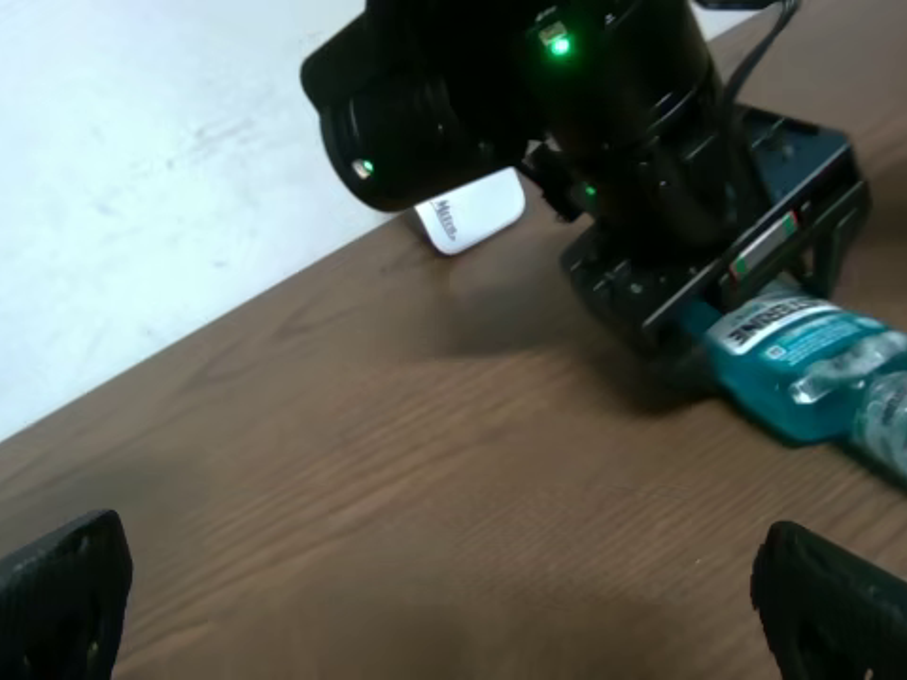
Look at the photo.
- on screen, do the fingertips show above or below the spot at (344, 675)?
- Above.
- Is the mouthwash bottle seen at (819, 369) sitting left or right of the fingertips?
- Right.
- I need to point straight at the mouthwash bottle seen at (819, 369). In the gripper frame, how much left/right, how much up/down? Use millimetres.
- Right 139 mm / down 40 mm.
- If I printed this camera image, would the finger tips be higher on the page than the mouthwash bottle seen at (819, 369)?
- No.
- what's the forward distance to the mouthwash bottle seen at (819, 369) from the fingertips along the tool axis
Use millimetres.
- About 133 mm.
